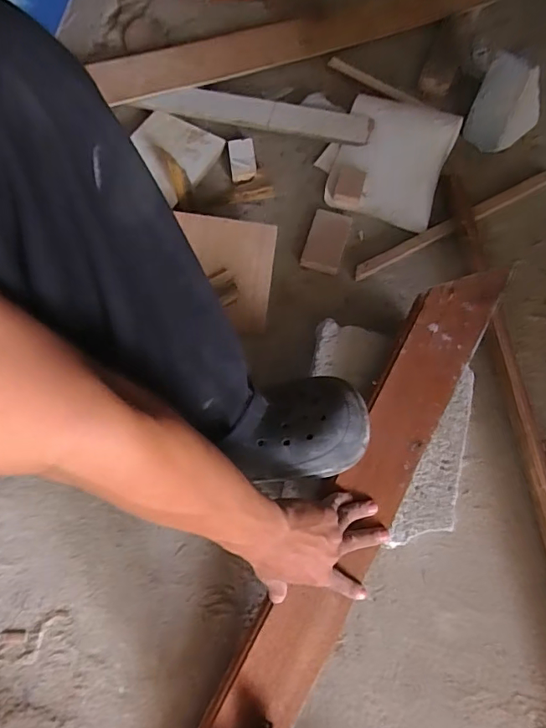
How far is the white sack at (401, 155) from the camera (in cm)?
77.6
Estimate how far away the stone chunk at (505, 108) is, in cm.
78.6
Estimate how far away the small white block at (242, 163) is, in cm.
79.9
